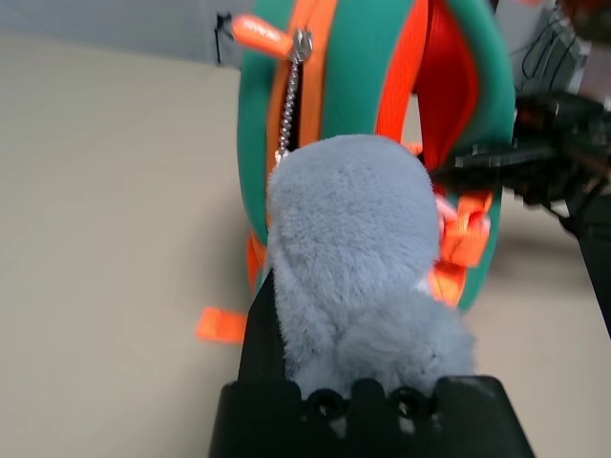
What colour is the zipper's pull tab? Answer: Orange
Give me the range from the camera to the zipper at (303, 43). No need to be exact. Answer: 0.16 m
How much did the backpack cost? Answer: Can't tell from the photo
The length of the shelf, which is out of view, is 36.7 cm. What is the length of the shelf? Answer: 36.7 cm
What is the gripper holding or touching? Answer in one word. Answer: Plush
